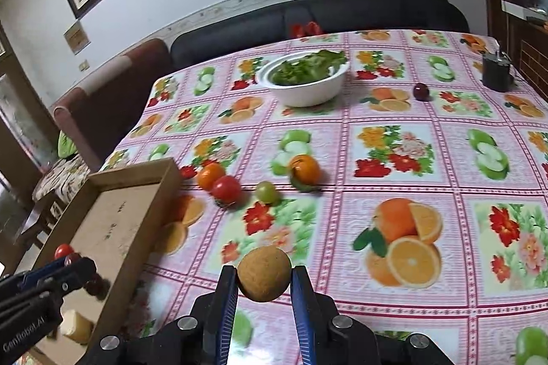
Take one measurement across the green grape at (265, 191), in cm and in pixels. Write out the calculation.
Actual span: about 2.6 cm
Opposite edges: (258, 184), (276, 202)
Span in pixels = sqrt((276 - 258)^2 + (202 - 184)^2) = 25 px
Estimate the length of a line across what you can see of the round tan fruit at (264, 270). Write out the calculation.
Actual span: about 2.6 cm
Opposite edges: (262, 246), (267, 301)
Span in pixels = sqrt((267 - 262)^2 + (301 - 246)^2) = 55 px
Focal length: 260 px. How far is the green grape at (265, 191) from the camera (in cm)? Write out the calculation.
Depth = focal length * actual span / span in pixels = 260 * 2.6 / 25 = 27.0 cm
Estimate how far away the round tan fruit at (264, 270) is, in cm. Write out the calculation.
Depth = focal length * actual span / span in pixels = 260 * 2.6 / 55 = 12.3 cm
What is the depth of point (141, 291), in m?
0.239
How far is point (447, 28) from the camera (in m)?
0.882
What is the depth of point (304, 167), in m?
0.251
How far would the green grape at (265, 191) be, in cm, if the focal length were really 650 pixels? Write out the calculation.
Depth = focal length * actual span / span in pixels = 650 * 2.6 / 25 = 67.6 cm
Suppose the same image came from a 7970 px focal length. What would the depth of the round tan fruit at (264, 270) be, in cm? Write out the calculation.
Depth = focal length * actual span / span in pixels = 7970 * 2.6 / 55 = 376.8 cm
